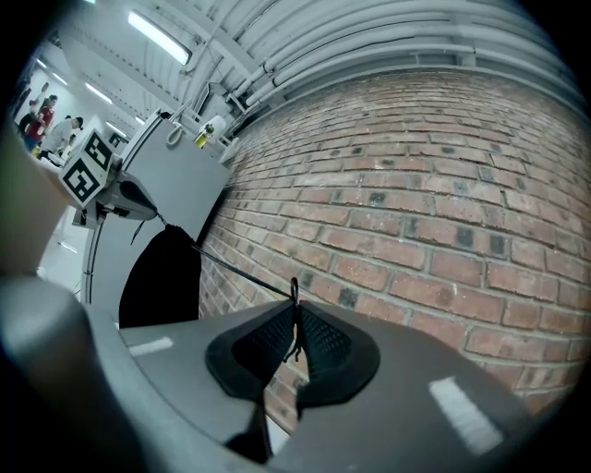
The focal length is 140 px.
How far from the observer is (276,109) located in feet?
3.917

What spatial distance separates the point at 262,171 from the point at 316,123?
0.368 m

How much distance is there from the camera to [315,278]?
1.021 feet

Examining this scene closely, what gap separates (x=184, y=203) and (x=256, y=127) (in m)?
1.175

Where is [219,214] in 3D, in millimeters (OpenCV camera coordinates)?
(-485, -115, 791)

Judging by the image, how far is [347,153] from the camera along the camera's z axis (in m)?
0.399

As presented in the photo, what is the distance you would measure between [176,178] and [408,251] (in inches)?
35.92

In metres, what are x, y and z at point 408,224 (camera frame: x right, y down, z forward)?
(0.224, -0.017, 0.239)

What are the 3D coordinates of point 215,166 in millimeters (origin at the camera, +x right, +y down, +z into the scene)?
(-456, -369, 664)

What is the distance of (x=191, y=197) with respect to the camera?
0.611 m

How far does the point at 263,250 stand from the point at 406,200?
416 mm

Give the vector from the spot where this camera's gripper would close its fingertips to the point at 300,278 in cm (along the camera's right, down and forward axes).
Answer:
(1.4, 5.8, 22.6)

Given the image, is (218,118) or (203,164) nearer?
(203,164)

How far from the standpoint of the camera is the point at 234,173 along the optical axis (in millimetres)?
947

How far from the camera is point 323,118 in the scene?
0.575 meters

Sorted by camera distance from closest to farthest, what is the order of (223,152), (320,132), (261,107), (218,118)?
(320,132) → (218,118) → (223,152) → (261,107)

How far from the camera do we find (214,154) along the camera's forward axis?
1.132 metres

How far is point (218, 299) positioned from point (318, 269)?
44.3 centimetres

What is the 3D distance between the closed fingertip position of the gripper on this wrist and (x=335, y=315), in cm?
4.1

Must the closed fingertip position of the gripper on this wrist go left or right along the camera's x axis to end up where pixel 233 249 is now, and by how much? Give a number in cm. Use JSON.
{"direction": "left", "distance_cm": 26.3}

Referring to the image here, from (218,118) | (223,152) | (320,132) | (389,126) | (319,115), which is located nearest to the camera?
(389,126)

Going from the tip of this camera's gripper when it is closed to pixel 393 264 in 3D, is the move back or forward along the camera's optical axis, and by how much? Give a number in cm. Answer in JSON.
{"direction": "forward", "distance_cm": 12.5}

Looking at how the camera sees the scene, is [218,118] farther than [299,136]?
Yes

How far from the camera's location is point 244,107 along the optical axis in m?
1.241

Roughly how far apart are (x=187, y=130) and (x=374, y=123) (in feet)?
4.582

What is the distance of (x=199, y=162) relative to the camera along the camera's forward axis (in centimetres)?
59.1

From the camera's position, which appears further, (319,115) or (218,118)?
(218,118)
